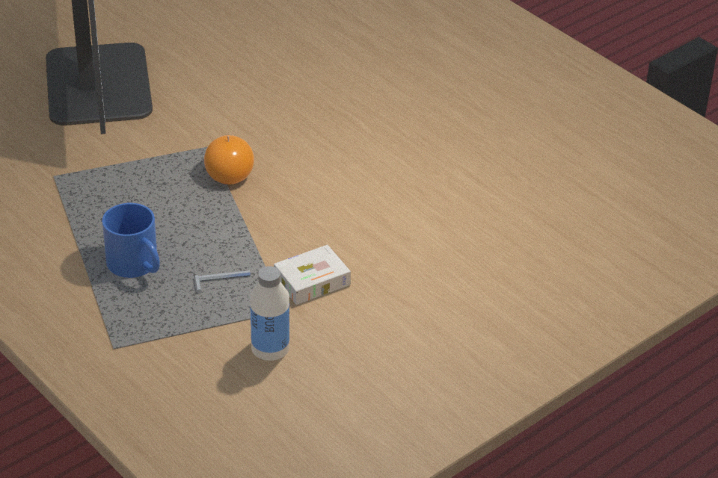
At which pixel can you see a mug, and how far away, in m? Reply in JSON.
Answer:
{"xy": [130, 240], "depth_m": 2.448}

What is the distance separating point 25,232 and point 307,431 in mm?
595

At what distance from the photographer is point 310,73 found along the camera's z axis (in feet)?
9.550

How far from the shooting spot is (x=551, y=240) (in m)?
2.585

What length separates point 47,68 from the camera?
288.8 cm

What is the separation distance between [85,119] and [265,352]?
24.99 inches

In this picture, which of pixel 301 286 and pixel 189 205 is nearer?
pixel 301 286

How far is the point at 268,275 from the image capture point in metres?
2.297

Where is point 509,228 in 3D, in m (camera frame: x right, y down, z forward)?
(0.232, -0.017, 2.604)

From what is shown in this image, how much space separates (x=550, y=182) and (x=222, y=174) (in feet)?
1.705

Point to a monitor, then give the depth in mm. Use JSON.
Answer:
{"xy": [80, 78], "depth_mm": 2824}

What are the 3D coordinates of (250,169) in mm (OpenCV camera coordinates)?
(-170, -109, 2645)

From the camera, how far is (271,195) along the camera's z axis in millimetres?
2653

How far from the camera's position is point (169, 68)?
114.71 inches

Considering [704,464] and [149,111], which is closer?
[149,111]

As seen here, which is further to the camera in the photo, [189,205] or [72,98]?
[72,98]

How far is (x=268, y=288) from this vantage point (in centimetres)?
230.1

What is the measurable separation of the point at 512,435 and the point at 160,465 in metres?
0.477

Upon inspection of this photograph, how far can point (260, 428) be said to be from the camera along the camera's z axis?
227.1 centimetres
